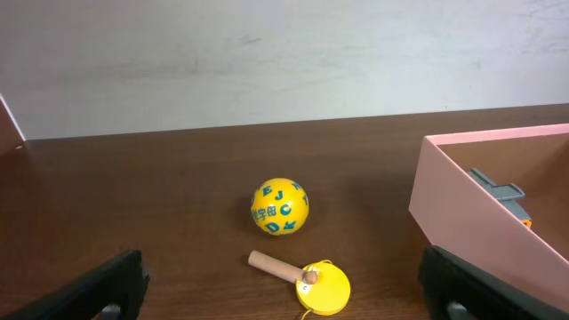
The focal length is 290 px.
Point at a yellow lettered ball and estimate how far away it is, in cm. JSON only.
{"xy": [279, 203], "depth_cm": 32.0}
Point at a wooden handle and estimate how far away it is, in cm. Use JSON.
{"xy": [291, 274], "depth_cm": 27.5}
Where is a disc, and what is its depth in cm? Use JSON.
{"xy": [323, 296], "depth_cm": 25.6}
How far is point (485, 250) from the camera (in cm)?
23.5
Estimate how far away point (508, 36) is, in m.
0.55
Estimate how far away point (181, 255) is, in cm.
31.8
